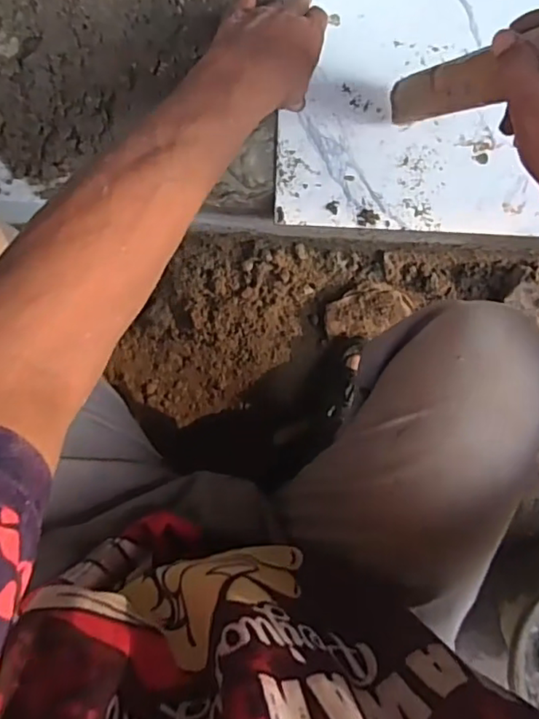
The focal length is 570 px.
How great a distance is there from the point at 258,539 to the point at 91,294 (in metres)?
0.28

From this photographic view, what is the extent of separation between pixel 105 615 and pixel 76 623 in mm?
19

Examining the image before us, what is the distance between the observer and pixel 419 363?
15.39 inches

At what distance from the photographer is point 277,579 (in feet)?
1.31

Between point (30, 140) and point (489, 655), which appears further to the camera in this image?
point (489, 655)

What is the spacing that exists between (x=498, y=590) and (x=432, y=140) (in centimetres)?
64.3

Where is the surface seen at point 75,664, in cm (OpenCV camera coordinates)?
(-7.4, 11.7, 26.9)

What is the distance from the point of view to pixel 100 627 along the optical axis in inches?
11.61

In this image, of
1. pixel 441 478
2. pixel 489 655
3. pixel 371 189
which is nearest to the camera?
pixel 441 478

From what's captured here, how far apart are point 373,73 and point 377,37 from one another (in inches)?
1.34

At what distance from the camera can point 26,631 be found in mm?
291

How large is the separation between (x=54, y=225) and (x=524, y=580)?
0.79 meters

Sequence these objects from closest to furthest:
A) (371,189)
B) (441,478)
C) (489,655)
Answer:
(441,478)
(371,189)
(489,655)

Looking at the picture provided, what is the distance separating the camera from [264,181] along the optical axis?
1.584 ft

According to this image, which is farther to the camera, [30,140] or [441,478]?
[30,140]

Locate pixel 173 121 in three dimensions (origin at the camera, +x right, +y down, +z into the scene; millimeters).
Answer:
(-53, -138, 312)

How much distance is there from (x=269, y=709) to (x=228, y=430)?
525 millimetres

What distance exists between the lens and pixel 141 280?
0.30 metres

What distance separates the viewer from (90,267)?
0.887 ft

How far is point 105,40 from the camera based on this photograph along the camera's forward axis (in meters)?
0.46

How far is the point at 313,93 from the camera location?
0.47 meters

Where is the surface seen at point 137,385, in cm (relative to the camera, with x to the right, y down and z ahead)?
(-15.9, 2.1, 75.9)

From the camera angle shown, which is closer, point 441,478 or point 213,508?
point 441,478
